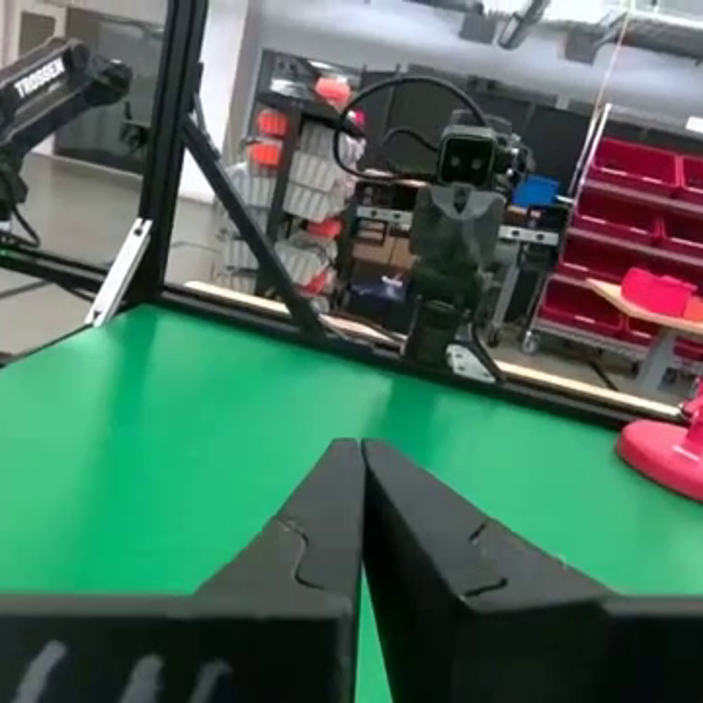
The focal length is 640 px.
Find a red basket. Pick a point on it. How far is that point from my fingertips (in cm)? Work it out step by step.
Where the fingertips would meet: pixel (356, 464), depth ≈ 10.9 cm
Red basket: pixel (637, 166), depth ≈ 362.7 cm
Forward = object depth - fingertip depth = 362.7 - 10.9 = 351.8 cm
Right of the fingertips ≈ 195.9 cm
Down from the fingertips ≈ -110.7 cm
Straight-line distance = √(forward² + right² + down²) = √(351.8² + 195.9² + (-110.7)²) = 417.6 cm
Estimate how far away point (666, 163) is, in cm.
357.8
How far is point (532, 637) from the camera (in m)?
0.045
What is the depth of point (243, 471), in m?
0.463
